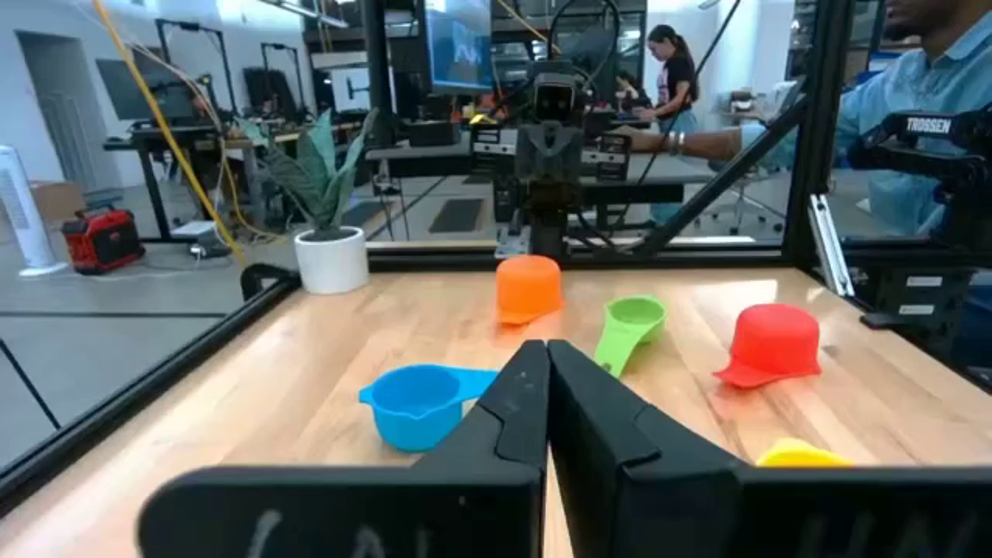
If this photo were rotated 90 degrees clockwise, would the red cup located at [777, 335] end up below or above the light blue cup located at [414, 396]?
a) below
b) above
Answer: a
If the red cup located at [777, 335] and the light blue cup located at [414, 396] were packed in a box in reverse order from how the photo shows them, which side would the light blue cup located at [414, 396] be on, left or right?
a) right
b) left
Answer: a
